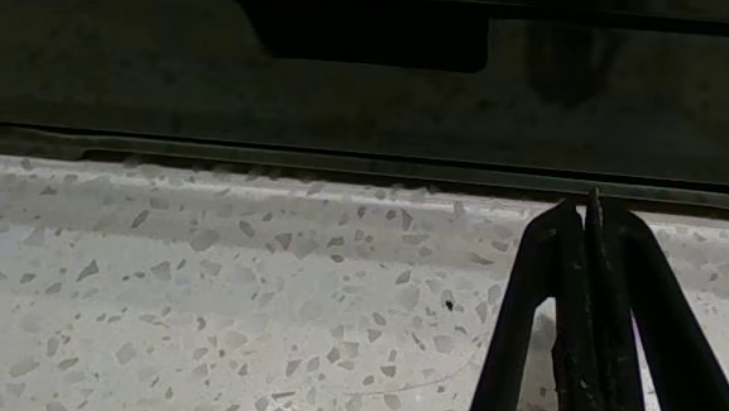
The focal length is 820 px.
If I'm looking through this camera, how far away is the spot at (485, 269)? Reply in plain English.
I'd say 0.173 m.
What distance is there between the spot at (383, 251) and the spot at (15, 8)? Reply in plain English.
Looks like 0.081 m.
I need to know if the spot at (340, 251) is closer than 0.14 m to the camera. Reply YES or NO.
NO
